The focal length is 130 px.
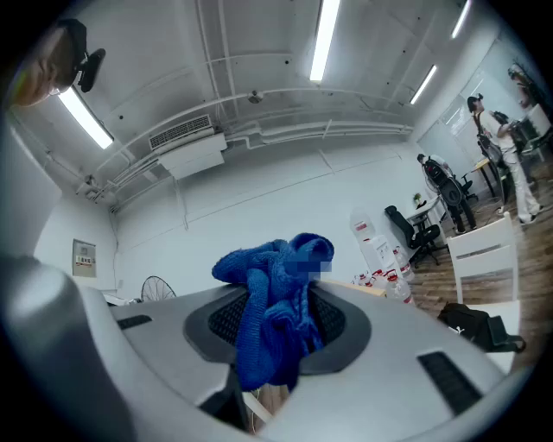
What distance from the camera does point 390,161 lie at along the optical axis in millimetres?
2517

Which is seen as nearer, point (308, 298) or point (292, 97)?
point (308, 298)

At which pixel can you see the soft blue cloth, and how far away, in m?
(267, 293), 0.085 m

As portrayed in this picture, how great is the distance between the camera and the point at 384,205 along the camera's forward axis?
2.094 meters

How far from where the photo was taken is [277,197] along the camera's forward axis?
206.2cm

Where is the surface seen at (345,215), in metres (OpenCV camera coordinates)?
(1.109, -0.051, 1.992)

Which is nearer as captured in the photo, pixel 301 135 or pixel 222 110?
pixel 222 110

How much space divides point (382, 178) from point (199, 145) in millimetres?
3455

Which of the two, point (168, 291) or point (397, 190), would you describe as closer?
point (168, 291)

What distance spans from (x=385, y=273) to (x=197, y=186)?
3215 millimetres

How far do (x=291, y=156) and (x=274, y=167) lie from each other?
0.433 meters

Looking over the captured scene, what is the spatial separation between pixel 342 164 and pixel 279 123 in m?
1.454

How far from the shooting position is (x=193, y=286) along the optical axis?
151.5 centimetres

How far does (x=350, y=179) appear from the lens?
224.8cm

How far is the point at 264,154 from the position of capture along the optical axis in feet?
7.795

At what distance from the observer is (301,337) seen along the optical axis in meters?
0.073

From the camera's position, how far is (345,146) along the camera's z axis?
8.404 feet

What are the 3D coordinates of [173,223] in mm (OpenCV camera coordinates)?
(-1720, 77, 1830)
